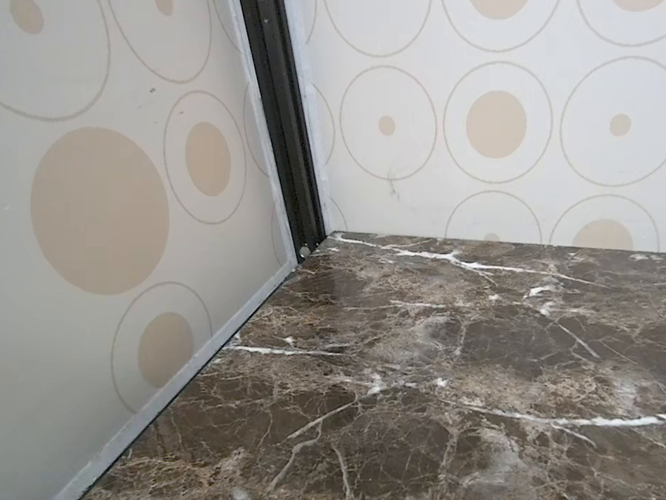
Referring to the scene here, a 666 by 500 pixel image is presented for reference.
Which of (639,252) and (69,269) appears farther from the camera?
(639,252)

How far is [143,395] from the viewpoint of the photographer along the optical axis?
391 mm

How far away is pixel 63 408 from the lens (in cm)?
33.4

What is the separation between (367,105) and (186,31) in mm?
169

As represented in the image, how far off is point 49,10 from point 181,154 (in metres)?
0.120

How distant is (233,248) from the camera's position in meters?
0.486

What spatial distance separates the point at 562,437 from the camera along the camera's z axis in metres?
0.237

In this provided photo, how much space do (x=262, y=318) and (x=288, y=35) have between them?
26.2 cm

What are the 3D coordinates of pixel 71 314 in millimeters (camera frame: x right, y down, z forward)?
(-166, 42, 340)

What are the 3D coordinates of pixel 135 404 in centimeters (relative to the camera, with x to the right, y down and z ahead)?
(-14.8, 11.4, 38.4)

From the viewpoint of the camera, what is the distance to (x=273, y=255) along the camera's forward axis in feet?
1.791

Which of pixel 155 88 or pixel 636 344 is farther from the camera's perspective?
pixel 155 88

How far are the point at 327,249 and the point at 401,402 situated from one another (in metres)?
0.229

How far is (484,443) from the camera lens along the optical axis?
24.6 centimetres

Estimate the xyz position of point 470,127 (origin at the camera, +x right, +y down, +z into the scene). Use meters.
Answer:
(0.139, -0.111, 0.462)

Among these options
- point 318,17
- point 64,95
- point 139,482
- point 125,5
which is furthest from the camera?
point 318,17

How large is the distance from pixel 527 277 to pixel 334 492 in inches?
9.55

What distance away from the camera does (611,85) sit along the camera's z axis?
39.4 centimetres

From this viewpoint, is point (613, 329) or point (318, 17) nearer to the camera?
point (613, 329)

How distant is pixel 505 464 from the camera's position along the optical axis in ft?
0.758

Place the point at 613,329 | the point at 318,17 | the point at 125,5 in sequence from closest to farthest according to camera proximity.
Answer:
the point at 613,329
the point at 125,5
the point at 318,17

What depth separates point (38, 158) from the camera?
323 mm

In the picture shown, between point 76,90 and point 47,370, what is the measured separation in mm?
166
